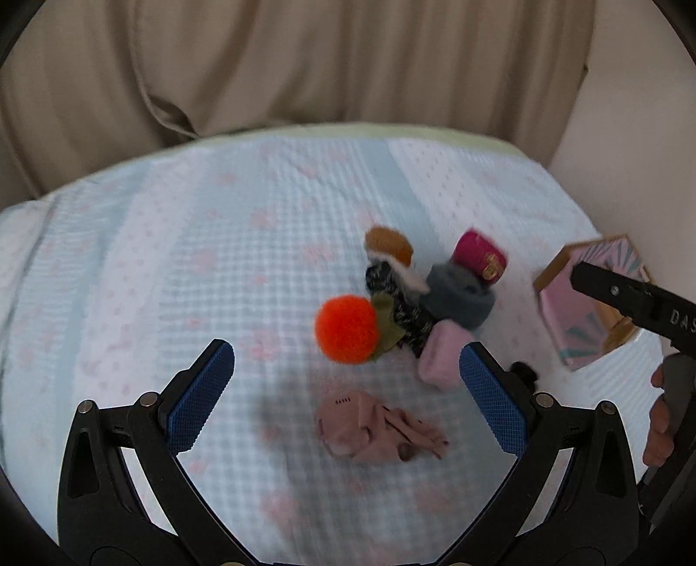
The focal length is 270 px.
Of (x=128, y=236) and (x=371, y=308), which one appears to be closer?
(x=371, y=308)

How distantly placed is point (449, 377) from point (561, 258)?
0.267 metres

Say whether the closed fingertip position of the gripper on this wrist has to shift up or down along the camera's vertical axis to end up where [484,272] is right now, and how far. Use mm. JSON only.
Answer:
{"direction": "up", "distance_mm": 32}

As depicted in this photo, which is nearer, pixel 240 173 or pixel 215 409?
pixel 215 409

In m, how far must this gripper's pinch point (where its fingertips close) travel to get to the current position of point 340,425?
0.160

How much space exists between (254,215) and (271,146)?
23.0 centimetres

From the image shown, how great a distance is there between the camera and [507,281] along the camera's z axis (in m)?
0.398

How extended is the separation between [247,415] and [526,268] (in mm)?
500

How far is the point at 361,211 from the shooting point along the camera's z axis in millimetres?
455

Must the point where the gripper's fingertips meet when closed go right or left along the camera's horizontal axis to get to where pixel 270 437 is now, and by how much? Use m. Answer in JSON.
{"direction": "left", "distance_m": 0.083}

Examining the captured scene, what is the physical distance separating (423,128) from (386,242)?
56.2 cm

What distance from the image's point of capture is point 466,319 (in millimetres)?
310

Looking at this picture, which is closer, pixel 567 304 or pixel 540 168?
pixel 567 304

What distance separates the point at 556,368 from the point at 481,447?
7.20 inches

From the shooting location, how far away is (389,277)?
1.134 ft

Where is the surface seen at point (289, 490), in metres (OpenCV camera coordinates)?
(-0.060, 0.230, 0.205)

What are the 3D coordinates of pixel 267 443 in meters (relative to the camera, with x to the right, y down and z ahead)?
(-0.086, 0.186, 0.236)

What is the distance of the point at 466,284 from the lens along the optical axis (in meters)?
0.308

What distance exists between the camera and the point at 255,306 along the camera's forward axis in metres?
0.333

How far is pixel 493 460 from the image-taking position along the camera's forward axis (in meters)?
0.230

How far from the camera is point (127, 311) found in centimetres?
29.4

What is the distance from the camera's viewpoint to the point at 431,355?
0.942 feet

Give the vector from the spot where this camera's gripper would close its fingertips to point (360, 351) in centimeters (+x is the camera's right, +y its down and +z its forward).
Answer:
(1.4, 5.3, 14.8)

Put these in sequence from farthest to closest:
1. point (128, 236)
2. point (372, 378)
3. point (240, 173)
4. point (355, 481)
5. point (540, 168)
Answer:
point (540, 168)
point (240, 173)
point (128, 236)
point (372, 378)
point (355, 481)

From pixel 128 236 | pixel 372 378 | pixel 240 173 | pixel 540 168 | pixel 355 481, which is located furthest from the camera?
pixel 540 168

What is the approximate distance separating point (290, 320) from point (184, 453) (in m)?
0.220

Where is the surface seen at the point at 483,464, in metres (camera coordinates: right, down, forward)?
(0.165, 0.234, 0.228)
